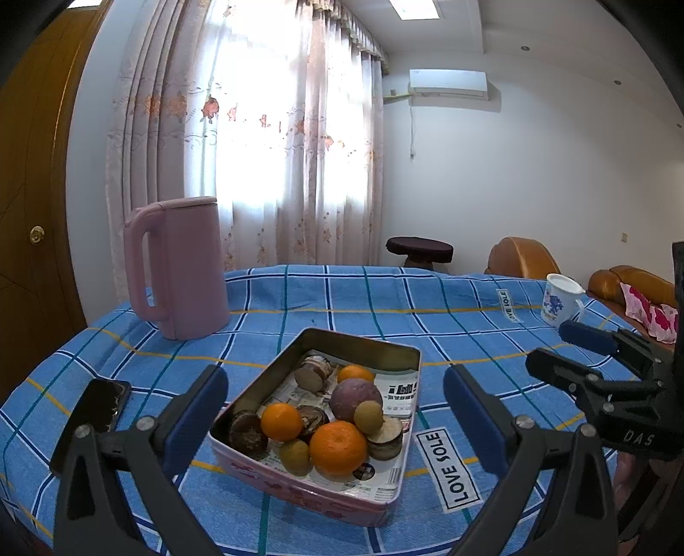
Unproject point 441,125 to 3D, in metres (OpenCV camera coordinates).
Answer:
(1.072, -1.676, 2.071)

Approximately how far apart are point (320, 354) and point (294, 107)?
56.39 inches

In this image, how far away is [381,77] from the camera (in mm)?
1947

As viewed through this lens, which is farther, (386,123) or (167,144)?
(386,123)

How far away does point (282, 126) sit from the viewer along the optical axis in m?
1.232

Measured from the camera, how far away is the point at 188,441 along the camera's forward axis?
0.223 ft

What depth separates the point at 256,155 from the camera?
45.05 inches

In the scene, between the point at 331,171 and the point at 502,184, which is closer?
the point at 331,171

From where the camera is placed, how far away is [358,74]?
1.699 meters

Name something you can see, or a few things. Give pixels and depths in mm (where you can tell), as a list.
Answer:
- stool (419, 250): 2070 mm
- black phone (92, 421)
- pink metal tin (299, 488): 136 mm
- pink kettle (178, 267): 330 mm
- purple round fruit (355, 400): 212 mm

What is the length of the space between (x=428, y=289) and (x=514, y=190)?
234.5 cm

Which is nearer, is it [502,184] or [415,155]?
[502,184]

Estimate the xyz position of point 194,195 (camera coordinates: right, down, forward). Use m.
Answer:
(-0.569, -0.396, 0.901)

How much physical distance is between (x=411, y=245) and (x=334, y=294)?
178.7cm

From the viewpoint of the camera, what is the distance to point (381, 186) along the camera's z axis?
237.0 centimetres

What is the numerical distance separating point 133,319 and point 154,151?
0.705 meters

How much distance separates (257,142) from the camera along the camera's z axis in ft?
3.662

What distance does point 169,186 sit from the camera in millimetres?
783
